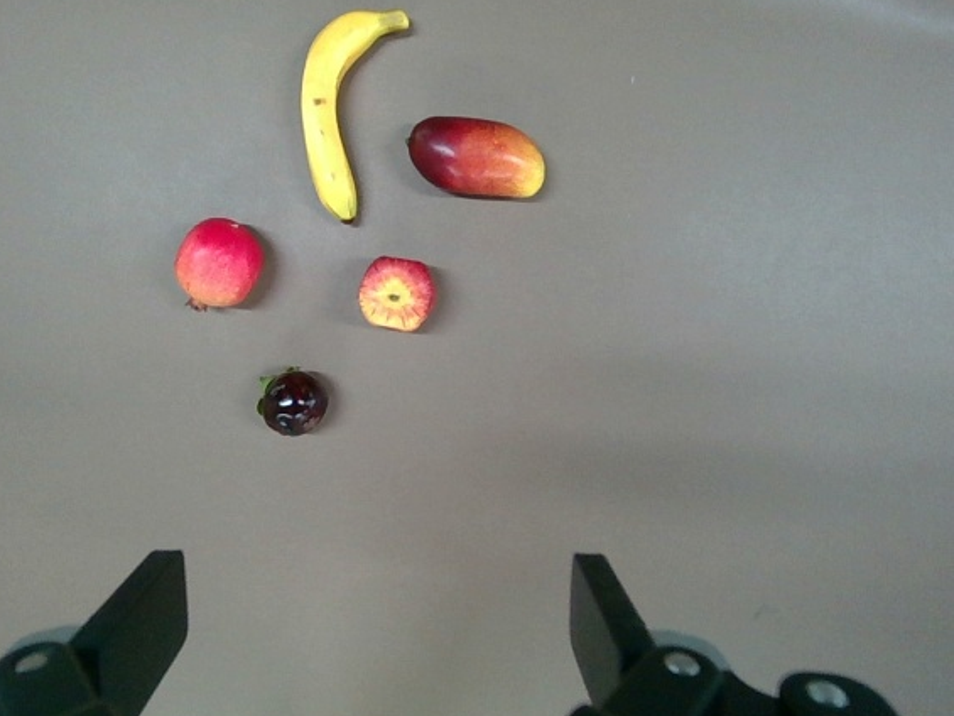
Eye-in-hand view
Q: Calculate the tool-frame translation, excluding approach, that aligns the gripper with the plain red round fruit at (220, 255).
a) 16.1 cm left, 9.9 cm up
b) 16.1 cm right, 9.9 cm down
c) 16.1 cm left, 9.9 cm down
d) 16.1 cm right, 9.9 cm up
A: a) 16.1 cm left, 9.9 cm up
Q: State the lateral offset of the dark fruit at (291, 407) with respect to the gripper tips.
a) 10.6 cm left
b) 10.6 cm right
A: a) 10.6 cm left
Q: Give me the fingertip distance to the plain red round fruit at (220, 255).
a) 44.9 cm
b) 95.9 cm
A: a) 44.9 cm
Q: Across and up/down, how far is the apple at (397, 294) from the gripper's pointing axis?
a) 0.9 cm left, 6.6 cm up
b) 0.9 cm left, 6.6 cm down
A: a) 0.9 cm left, 6.6 cm up
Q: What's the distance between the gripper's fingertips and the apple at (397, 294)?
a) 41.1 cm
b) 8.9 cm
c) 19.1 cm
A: a) 41.1 cm
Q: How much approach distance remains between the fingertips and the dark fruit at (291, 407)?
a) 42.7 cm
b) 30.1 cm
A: a) 42.7 cm
